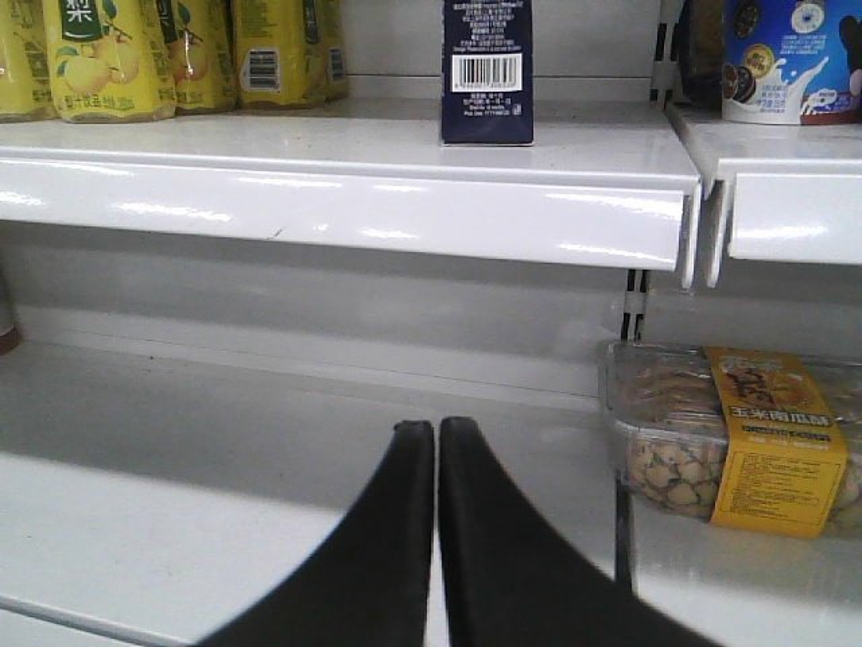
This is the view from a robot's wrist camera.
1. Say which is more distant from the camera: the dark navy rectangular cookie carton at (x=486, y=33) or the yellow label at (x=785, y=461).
the yellow label
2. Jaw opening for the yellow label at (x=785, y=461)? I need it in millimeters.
72 mm
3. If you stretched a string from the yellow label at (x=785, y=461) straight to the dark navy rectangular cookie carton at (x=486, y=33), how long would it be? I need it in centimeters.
34.4 cm
